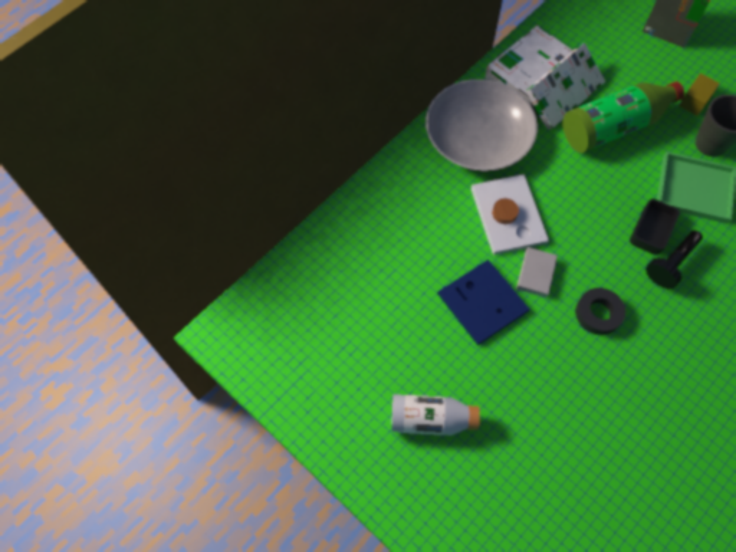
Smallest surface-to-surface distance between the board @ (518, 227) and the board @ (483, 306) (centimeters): 1.4
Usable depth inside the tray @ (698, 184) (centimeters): 1.1
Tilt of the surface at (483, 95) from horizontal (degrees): 38
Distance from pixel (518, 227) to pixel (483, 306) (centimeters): 13.8
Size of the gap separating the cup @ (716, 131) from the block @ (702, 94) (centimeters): 2.6
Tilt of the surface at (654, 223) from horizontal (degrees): 0
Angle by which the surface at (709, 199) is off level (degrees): 0
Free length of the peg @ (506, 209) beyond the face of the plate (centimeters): 1.3
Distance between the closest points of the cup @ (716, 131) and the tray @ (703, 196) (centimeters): 1.8
